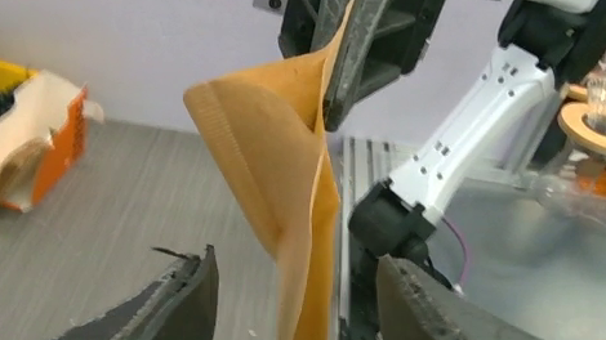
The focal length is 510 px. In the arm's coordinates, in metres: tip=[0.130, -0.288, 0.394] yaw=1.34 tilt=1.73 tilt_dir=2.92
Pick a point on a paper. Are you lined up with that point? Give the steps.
Paper: pixel (259, 121)
Where the gripper would land if lowered vertically: (296, 266)
Offset right in the picture ≈ -0.014 m
Offset up in the picture ≈ 0.005 m
Picture right, in the arm's axes = (cos(yaw), sin(yaw)) = (cos(1.34), sin(1.34)) = (0.229, 0.973)
Picture up, in the arm's axes = (-sin(yaw), cos(yaw)) = (-0.973, 0.229)
Move = offset right × picture right + offset up × picture up = -0.014 × (0.229, 0.973) + 0.005 × (-0.973, 0.229) = (-0.008, -0.012) m
Goal = tip + move = (0.130, -0.288) + (-0.008, -0.012) = (0.122, -0.300) m
Length of the move = √((-0.008)² + (-0.012)²) = 0.014 m
Lined up (within 0.02 m)? 0.014 < 0.02, so yes
